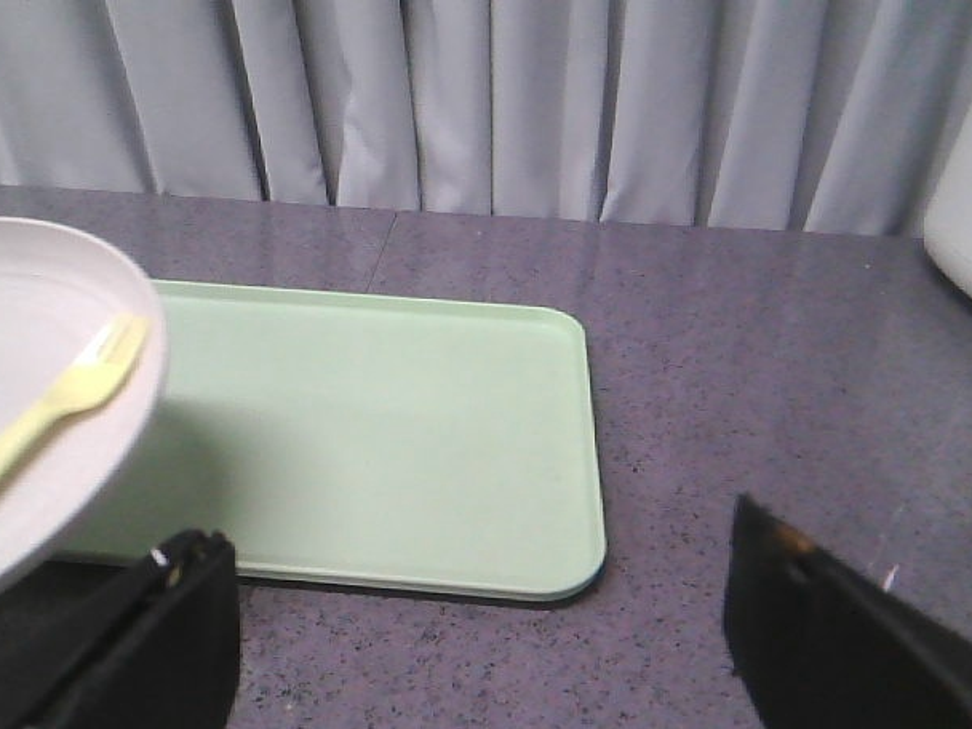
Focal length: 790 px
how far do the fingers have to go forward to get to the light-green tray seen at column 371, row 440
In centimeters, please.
About 30.8 cm.
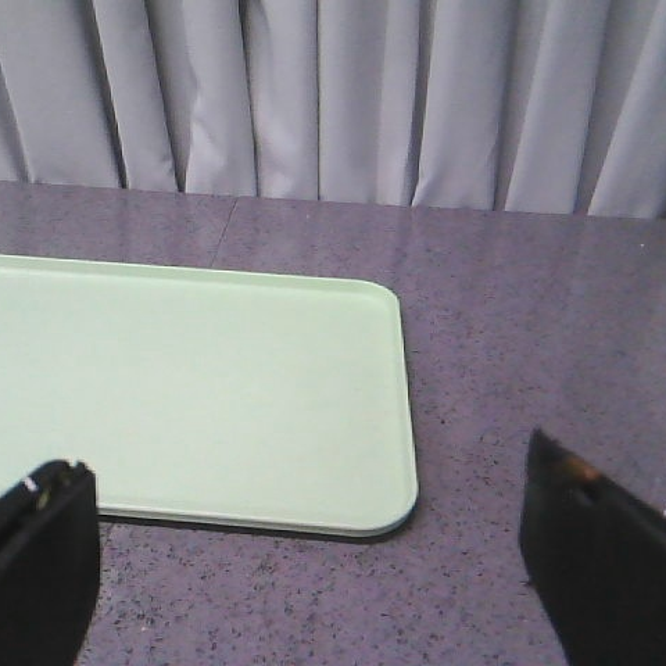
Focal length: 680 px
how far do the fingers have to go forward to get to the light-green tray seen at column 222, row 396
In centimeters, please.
About 30.8 cm.
